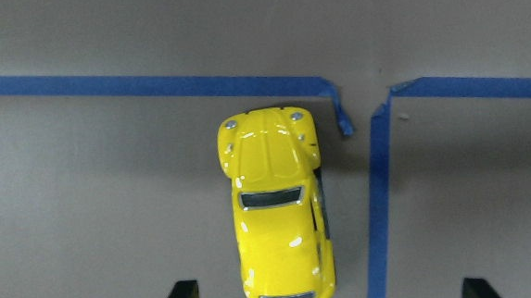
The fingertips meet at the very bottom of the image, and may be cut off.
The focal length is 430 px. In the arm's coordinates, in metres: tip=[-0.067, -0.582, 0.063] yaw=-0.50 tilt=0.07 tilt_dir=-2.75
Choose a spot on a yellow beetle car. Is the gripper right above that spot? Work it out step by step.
Yellow beetle car: at (269, 150)
Where the gripper would land: (328, 233)
Error right in the image: about -0.028 m
Error up in the image: about 0.043 m
Image right, in the arm's axes = (cos(yaw), sin(yaw)) = (cos(-0.50), sin(-0.50)) = (0.878, -0.479)
Image up, in the arm's axes = (-sin(yaw), cos(yaw)) = (0.479, 0.878)
Move = error right * image right + error up * image up = -0.028 * (0.878, -0.479) + 0.043 * (0.479, 0.878) = (-0.004, 0.051) m
Target = tip + move = (-0.067, -0.582) + (-0.004, 0.051) = (-0.071, -0.531) m
Length of the move = sqrt((-0.004)^2 + 0.051^2) = 0.051 m
Lined up (within 0.02 m)? 0.051 >= 0.02, so no
